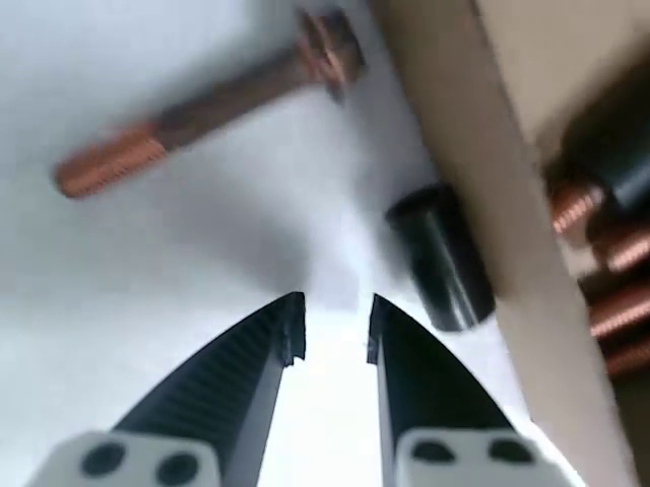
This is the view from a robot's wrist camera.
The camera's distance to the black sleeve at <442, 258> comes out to 11.4 cm.
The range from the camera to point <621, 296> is 13.0 cm.
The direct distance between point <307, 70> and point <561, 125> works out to 6.8 cm.
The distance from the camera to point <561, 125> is 11.8 cm.
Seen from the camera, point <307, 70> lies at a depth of 9.9 cm.
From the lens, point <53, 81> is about 10.3 cm away.
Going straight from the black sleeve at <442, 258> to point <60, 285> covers 9.7 cm.
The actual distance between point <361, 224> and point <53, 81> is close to 7.9 cm.
